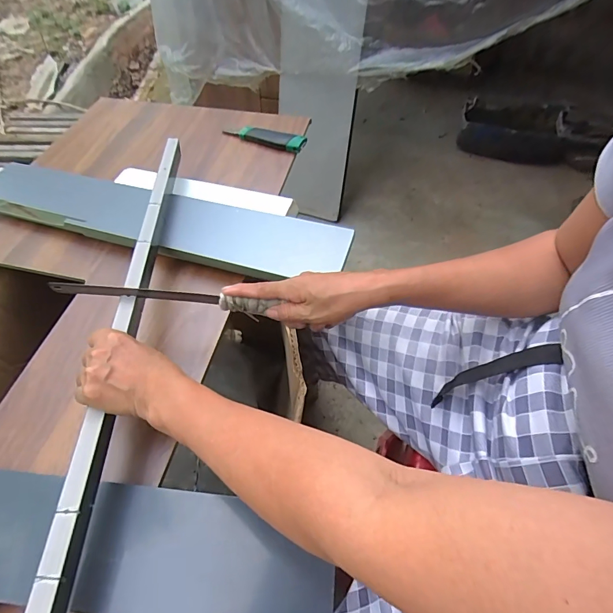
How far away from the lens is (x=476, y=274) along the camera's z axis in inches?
15.05

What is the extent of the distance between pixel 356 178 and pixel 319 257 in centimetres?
107.7

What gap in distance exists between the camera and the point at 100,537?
33.4 centimetres

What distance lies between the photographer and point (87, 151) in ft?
2.425

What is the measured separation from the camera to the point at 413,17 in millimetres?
1017

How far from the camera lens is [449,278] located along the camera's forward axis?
0.383 meters

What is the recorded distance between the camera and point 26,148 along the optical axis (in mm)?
1835

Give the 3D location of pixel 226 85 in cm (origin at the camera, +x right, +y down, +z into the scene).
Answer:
(-30.6, -84.1, 142.6)

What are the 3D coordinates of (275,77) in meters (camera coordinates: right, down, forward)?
(-0.104, -0.778, 1.271)

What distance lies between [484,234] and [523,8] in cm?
65.9

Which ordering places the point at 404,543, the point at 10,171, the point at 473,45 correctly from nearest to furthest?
1. the point at 404,543
2. the point at 10,171
3. the point at 473,45

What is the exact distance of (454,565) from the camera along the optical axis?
152 millimetres

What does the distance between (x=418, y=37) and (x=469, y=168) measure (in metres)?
0.775

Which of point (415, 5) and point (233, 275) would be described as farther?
point (415, 5)

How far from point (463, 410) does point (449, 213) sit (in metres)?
1.172

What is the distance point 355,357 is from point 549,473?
0.279m

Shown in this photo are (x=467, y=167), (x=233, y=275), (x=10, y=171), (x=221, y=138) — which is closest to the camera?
(x=233, y=275)

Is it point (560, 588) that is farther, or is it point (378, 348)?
point (378, 348)

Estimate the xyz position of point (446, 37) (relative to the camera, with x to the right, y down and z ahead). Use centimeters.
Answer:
(37.5, -71.9, 100.9)

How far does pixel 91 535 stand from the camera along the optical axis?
1.103 ft

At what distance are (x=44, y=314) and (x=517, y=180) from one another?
5.597ft

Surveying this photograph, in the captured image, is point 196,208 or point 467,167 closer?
point 196,208

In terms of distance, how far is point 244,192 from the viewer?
598 mm
